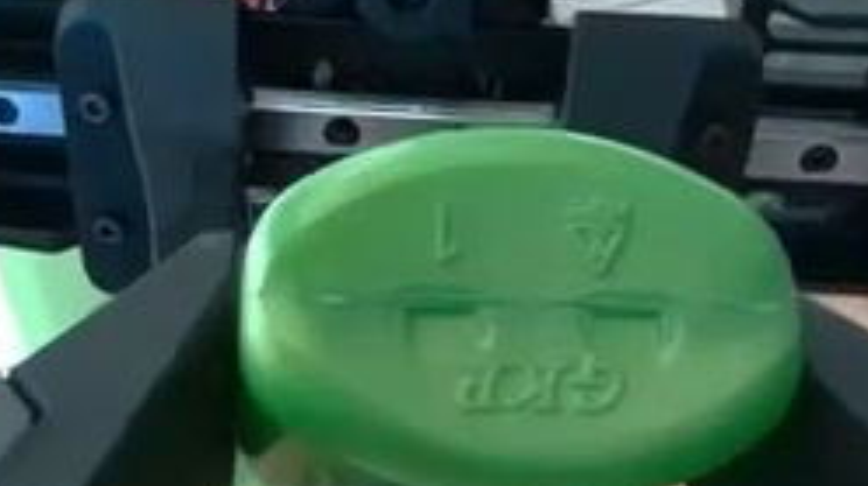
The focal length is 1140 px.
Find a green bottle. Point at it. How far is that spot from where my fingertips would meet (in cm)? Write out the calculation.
Where the fingertips would meet: pixel (455, 313), depth ≈ 11.0 cm
Green bottle: pixel (526, 316), depth ≈ 7.8 cm
Ahead = object depth − fingertip depth = 7.8 − 11.0 = -3.2 cm
Right of the fingertips ≈ 0.2 cm
Down from the fingertips ≈ -0.5 cm
Total distance = √(ahead² + right² + down²) = √((-3.2)² + 0.2² + (-0.5)²) = 3.2 cm
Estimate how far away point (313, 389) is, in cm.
7.6
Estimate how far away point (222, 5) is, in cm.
17.8
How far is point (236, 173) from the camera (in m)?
0.166
